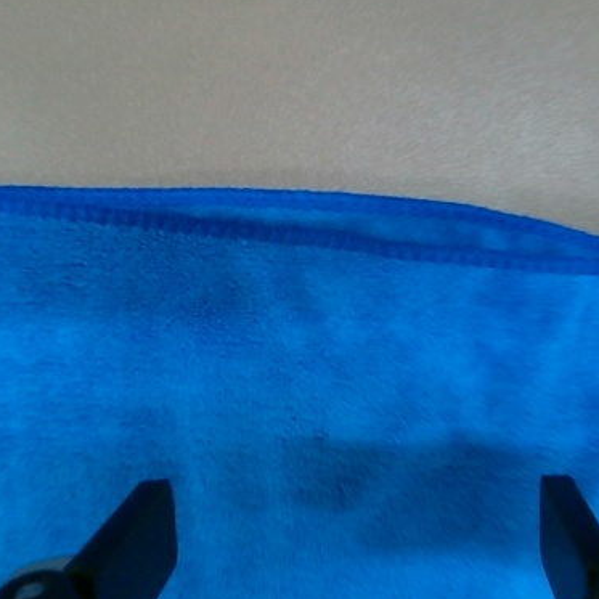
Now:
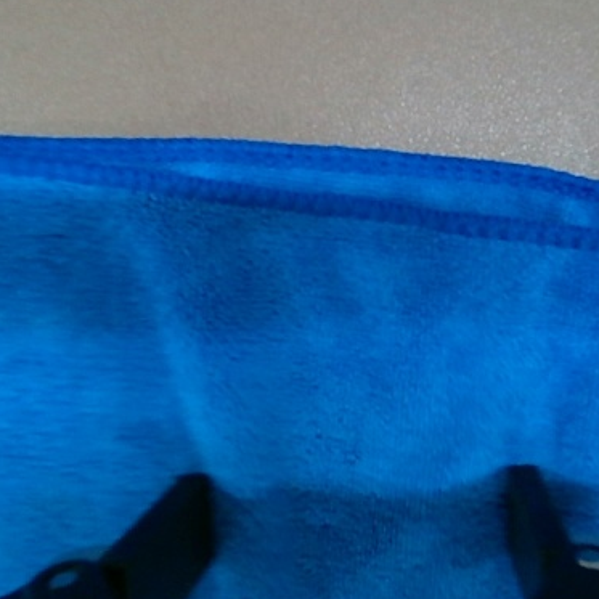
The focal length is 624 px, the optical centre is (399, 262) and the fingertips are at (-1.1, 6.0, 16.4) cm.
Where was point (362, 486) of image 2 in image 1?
[330, 457]
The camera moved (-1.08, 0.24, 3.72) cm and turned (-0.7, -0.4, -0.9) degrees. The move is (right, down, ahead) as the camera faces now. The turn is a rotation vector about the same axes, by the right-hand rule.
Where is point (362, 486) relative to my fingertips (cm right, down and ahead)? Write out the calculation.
In image 1: (330, 457)
Lens distortion: small
With the camera's turn undone = (330, 457) rotated by (0.7, 0.4, 0.9) degrees = (332, 447)
Disparity in y = 447 − 486 = -39 px
Pixels from centre = 447 − 262 = 185 px
Depth = (focal length × move down − pixels from centre × move ahead) ÷ disparity = (624 × 0.24 − 185 × 3.72) ÷ (-39) = (149.76 − 688.2) ÷ (-39) = -538.44 ÷ (-39) = 13.8 cm
Right of the camera = (x − centre x) × depth ÷ focal length = (362 − 399) × 13.8 ÷ 624 = -0.8 cm
Down from the camera = (y − centre y) × depth ÷ focal length = (486 − 262) × 13.8 ÷ 624 = 5.0 cm
From the fingertips = (right, down, depth) − fingertips = (-0.8, 5.0, 13.8) − (-1.1, 6.0, 16.4) = (0.3, -1.0, -2.6) cm
If I closed now, would that point be between the fingertips? maybe
